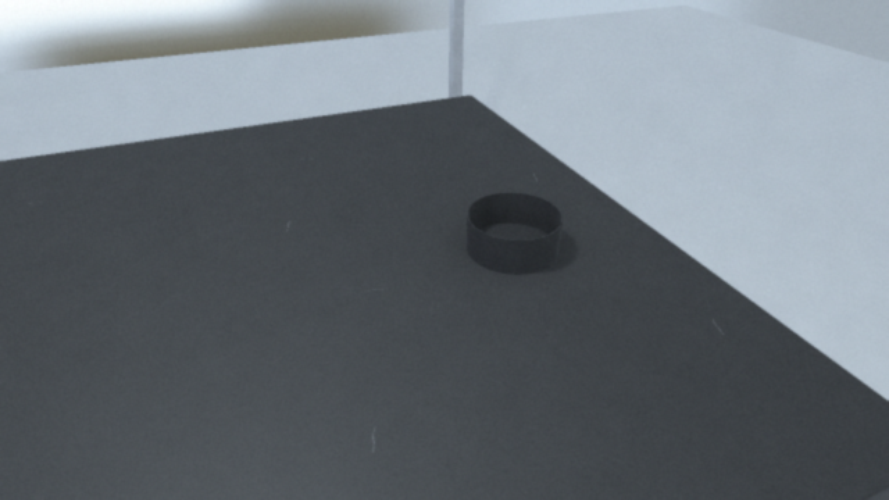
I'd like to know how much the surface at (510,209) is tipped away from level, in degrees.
90
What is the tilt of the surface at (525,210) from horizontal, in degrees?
90
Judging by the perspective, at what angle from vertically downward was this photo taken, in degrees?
56
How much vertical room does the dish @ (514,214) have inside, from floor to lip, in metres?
0.046
